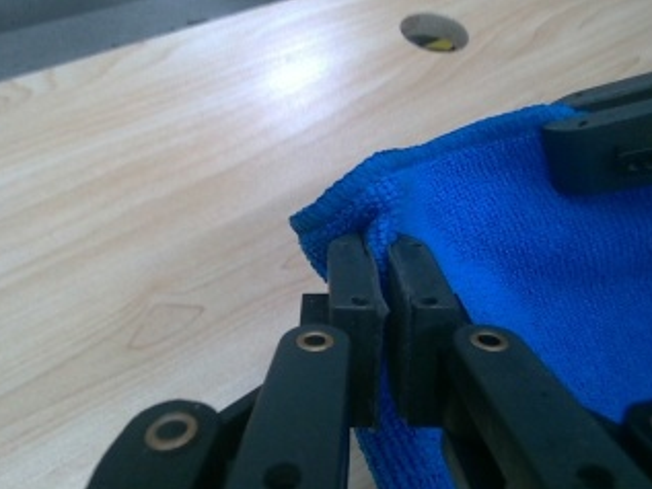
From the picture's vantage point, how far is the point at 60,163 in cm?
22.1

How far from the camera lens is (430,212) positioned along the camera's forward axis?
0.121 m

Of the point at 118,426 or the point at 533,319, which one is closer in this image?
the point at 533,319

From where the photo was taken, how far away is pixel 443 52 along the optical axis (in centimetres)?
30.3

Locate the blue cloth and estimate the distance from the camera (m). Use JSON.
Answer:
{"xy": [550, 276], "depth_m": 0.129}

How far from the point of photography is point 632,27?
34.5 centimetres

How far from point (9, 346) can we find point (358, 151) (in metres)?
0.180

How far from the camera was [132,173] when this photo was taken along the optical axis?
221 millimetres

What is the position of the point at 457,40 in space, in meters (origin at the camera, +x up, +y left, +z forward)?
(0.144, -0.093, 0.313)

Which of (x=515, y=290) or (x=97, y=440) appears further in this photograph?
(x=97, y=440)

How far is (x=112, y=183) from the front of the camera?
0.217 meters

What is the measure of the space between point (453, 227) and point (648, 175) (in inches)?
1.89

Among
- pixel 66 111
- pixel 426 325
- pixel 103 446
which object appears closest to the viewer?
pixel 426 325

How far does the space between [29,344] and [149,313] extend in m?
0.044

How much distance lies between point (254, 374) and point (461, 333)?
116mm

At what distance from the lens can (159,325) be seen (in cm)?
17.9

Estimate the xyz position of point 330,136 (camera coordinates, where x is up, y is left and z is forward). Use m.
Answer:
(0.060, -0.002, 0.247)

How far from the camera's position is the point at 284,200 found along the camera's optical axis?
0.720 feet
